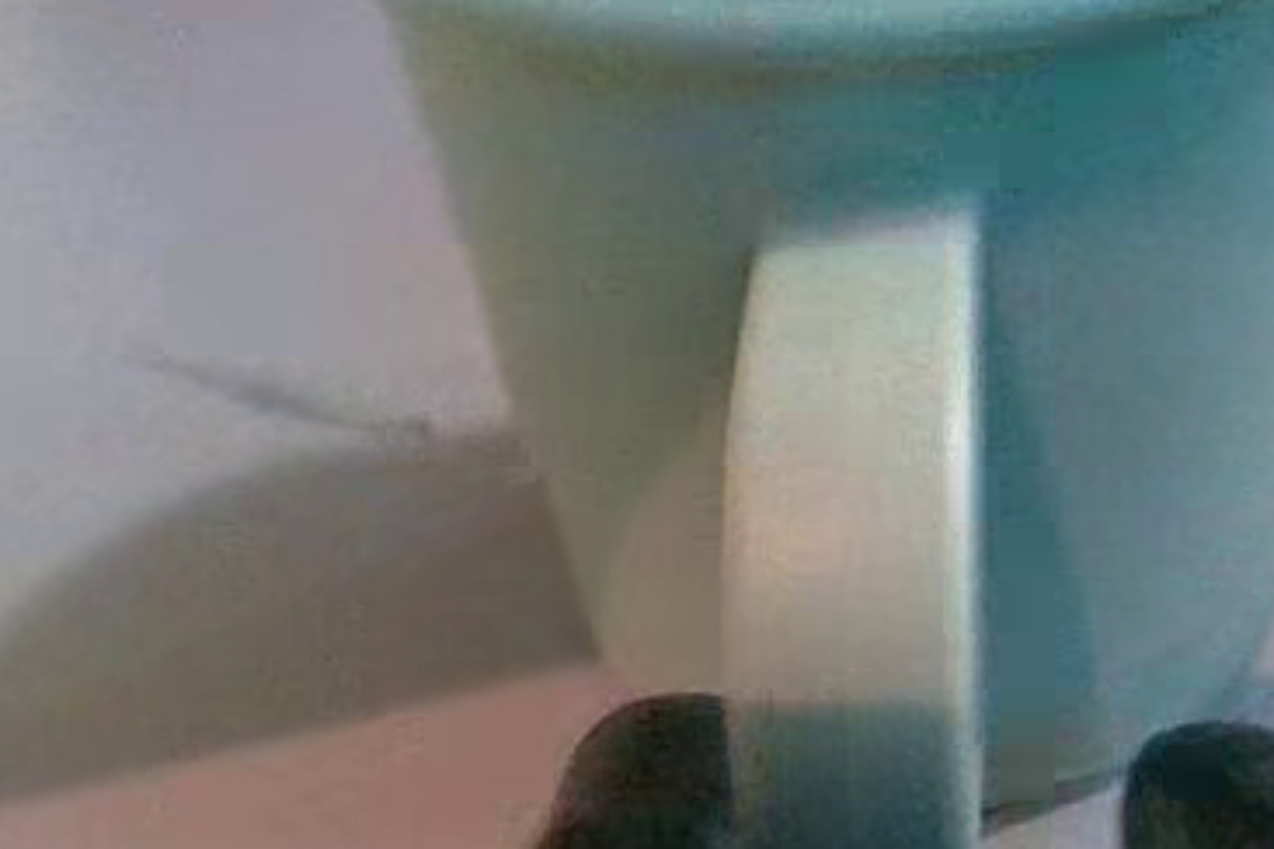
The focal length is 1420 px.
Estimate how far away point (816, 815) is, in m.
0.08
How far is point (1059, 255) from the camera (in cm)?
8.8
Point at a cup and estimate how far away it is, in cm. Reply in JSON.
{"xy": [913, 147], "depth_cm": 7.9}
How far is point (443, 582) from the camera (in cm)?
16.3
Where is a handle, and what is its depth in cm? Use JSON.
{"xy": [851, 450], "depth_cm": 7.3}
